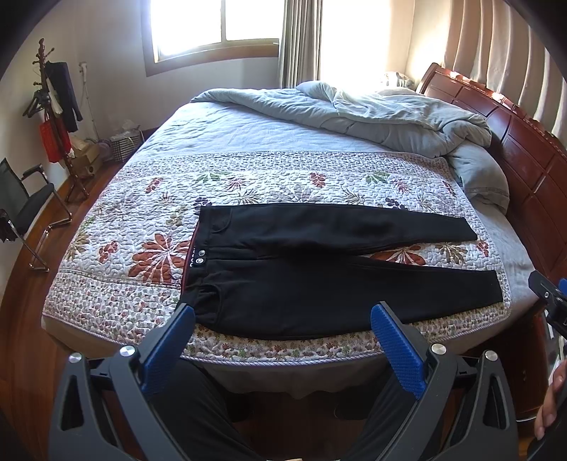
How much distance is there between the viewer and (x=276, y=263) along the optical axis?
48.5 cm

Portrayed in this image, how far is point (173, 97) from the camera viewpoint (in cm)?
166.7

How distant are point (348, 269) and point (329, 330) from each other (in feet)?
0.498

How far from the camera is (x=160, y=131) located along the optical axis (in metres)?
1.043

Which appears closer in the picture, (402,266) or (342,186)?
(402,266)

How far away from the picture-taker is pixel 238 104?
126.2 centimetres

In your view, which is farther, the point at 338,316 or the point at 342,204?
the point at 342,204

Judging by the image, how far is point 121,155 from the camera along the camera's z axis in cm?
167.7

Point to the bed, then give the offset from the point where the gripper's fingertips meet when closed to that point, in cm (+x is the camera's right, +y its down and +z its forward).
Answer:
[247, 134], offset (-17.7, -57.3, 86.6)

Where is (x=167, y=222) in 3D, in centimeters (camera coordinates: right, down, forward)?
(-33.0, -5.5, 56.2)

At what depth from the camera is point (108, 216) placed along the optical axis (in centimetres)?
57.4

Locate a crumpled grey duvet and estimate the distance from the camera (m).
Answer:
(389, 110), 0.838 m

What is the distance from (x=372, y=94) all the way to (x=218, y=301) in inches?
53.15

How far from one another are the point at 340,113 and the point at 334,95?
217 millimetres

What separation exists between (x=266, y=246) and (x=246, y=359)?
0.846ft

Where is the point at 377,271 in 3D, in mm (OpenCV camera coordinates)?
(223, 71, 478)

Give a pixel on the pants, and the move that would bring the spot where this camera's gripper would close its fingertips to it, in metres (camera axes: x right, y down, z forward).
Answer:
[319, 283], offset (0.077, 0.055, 0.325)

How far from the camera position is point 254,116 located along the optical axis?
3.823ft

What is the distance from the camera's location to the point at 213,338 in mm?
378

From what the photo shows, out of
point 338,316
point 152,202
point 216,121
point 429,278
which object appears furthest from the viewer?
point 216,121
